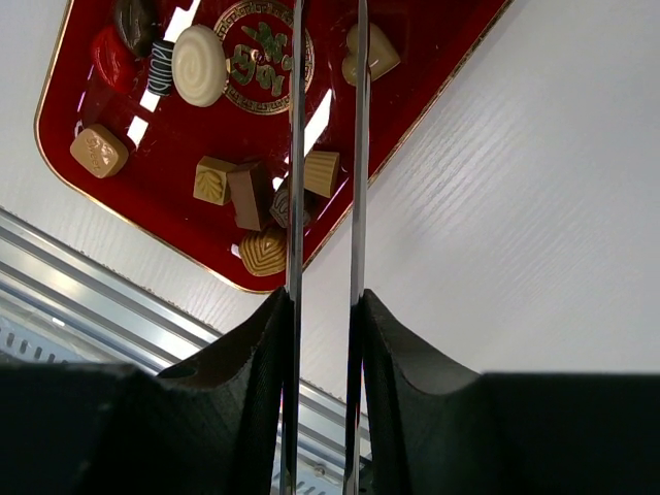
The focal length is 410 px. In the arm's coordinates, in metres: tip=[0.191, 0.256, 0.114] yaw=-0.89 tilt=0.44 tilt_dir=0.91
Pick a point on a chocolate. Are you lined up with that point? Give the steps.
Chocolate: at (136, 15)
Where the gripper would land: (343, 216)
Error right in the picture ≈ -0.101 m
Error up in the picture ≈ 0.099 m
Picture right, in the arm's axes = (cos(yaw), sin(yaw)) = (cos(-0.89), sin(-0.89)) = (0.629, -0.777)
Picture up, in the arm's axes = (-sin(yaw), cos(yaw)) = (0.777, 0.629)
Move = error right * picture right + error up * picture up = -0.101 * (0.629, -0.777) + 0.099 * (0.777, 0.629) = (0.013, 0.141) m
Goal = tip + move = (0.191, 0.256) + (0.013, 0.141) = (0.204, 0.397) m
Distance to move = sqrt(0.013^2 + 0.141^2) = 0.142 m
Lined up (within 0.02 m)? 0.142 >= 0.02, so no
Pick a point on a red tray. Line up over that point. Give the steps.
Red tray: at (434, 35)
Where the gripper would land: (343, 216)
Error right in the picture ≈ 0.041 m
Error up in the picture ≈ 0.090 m
Picture right, in the arm's axes = (cos(yaw), sin(yaw)) = (cos(-0.89), sin(-0.89)) = (0.629, -0.777)
Picture up, in the arm's axes = (-sin(yaw), cos(yaw)) = (0.777, 0.629)
Move = error right * picture right + error up * picture up = 0.041 * (0.629, -0.777) + 0.090 * (0.777, 0.629) = (0.096, 0.025) m
Goal = tip + move = (0.191, 0.256) + (0.096, 0.025) = (0.287, 0.281) m
Distance to move = sqrt(0.096^2 + 0.025^2) = 0.099 m
Lined up already (within 0.02 m)? 0.099 >= 0.02, so no
